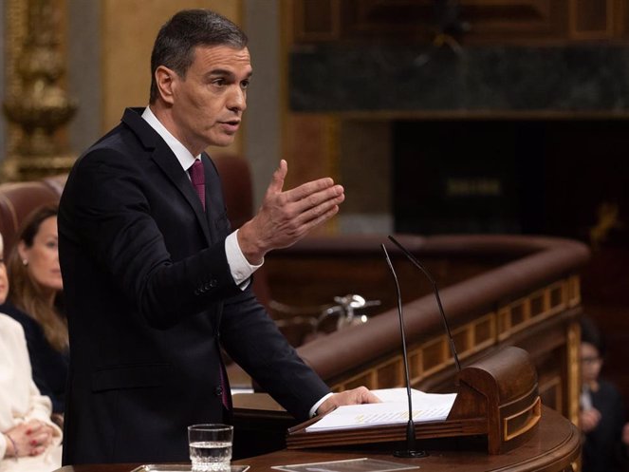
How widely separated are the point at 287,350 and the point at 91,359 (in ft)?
2.13

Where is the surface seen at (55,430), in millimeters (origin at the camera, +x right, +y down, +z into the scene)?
(-742, 557, 8085)

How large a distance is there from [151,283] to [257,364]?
2.99ft

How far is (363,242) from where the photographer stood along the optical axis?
14149 millimetres

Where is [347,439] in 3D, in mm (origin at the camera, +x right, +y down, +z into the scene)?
(57, 348, 4836)

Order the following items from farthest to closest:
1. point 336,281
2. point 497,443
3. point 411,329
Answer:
1. point 336,281
2. point 411,329
3. point 497,443

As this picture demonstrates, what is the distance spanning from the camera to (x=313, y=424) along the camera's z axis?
16.5 feet

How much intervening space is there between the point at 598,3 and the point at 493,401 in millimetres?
10943

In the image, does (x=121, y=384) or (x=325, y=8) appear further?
(x=325, y=8)

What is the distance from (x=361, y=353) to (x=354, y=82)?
792cm

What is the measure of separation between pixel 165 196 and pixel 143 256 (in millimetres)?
394

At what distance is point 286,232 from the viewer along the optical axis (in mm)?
4527

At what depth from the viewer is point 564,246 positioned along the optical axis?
496 inches

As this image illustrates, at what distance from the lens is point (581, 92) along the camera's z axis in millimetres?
15455

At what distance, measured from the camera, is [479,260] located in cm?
1358

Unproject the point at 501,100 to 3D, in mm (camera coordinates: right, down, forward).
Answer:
(1033, -750, 15603)

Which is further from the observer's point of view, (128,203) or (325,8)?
(325,8)

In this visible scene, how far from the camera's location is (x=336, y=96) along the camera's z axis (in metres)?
15.8

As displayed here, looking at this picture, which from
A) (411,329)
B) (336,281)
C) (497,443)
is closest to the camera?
(497,443)

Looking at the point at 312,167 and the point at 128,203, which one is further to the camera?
the point at 312,167

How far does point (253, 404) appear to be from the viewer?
19.4 feet

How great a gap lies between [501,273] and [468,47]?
486 centimetres

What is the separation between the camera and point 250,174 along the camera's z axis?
49.9 feet
